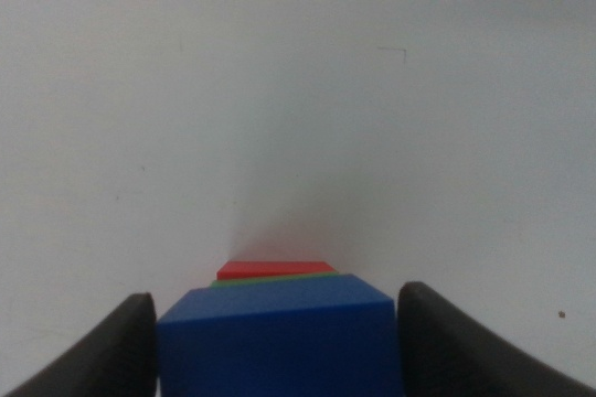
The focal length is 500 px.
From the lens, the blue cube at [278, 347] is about 109 mm away.
